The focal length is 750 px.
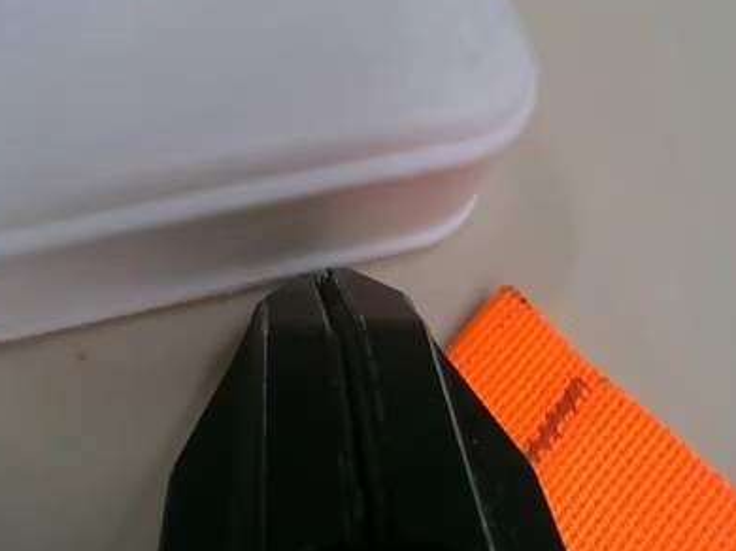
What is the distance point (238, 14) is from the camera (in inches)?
3.38

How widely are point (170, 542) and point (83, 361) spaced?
4.2 centimetres

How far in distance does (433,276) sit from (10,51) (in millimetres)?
62

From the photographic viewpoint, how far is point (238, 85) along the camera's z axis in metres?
0.08

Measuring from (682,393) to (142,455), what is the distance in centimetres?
7.0

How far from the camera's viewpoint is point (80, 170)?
0.244 ft

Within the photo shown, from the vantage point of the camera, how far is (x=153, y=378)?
9.6 cm

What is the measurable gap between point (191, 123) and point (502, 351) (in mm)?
51

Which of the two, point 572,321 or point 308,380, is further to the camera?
point 572,321

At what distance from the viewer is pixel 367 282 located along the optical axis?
77 mm

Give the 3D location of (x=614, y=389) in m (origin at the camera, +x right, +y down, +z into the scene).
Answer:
(0.032, 0.015, 0.103)

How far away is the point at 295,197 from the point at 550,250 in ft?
0.14

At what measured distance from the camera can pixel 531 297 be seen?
0.11m

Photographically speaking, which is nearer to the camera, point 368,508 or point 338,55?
point 368,508

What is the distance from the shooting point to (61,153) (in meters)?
0.07

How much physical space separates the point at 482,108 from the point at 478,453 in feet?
0.14

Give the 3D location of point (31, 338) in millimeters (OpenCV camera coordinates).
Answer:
(-44, 8, 94)

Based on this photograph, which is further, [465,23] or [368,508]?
[465,23]

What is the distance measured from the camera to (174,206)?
78 millimetres

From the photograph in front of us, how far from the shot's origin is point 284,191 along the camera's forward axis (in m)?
0.08

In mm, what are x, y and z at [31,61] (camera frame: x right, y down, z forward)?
(-38, -24, 79)
